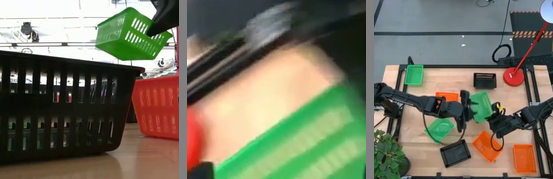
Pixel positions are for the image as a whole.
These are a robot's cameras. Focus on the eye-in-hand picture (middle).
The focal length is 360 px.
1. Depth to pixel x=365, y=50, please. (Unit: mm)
172 mm.
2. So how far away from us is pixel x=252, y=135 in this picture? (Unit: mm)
488 mm.
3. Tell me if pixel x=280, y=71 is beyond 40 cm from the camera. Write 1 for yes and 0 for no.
1
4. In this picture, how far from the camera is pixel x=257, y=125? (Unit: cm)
49.1 cm.
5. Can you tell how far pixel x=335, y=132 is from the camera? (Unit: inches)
9.8 in.
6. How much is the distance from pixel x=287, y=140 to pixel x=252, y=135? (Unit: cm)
23.9 cm.
